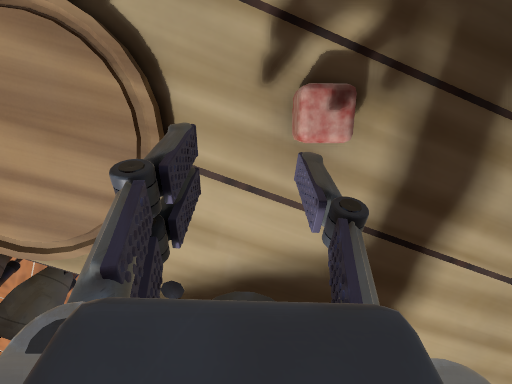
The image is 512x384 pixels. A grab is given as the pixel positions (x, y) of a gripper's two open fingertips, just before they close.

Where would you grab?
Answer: [[275, 104], [359, 124]]

